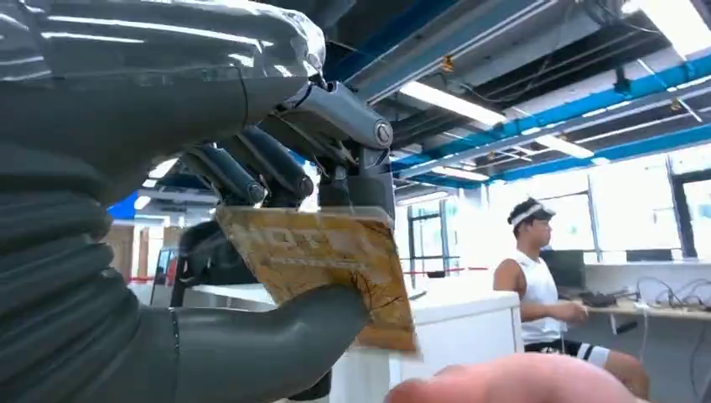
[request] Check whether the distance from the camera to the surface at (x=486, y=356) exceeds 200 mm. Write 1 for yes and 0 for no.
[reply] 1
